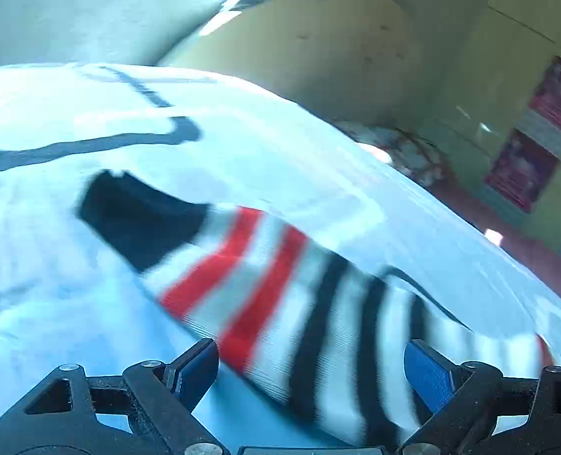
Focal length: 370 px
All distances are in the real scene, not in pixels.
How much distance lies between point (467, 113) and point (513, 36), point to point?
=> 0.66m.
What is the depth value of point (528, 216)?
=> 2.06m.
How far is point (515, 113) located from point (528, 216)?
=> 0.69m.
From this vantage point, how far off is point (515, 113)?
=> 1.99m.
Depth of point (547, 74) from the viewer?
=> 1.79m.
Distance of point (534, 28) from the lens?
=> 1.75m.
